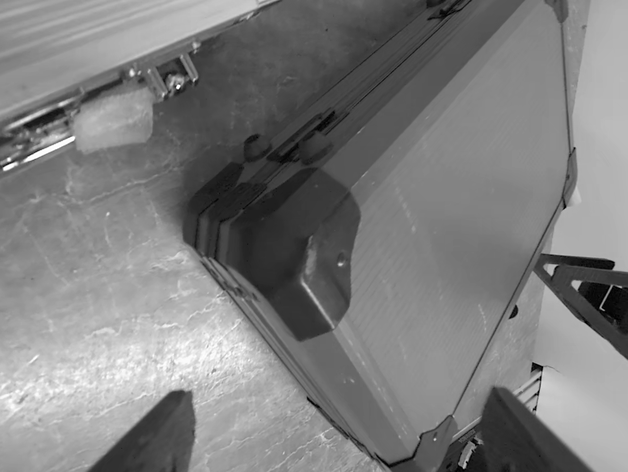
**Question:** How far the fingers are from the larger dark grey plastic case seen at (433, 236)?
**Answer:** roughly 12.1 cm

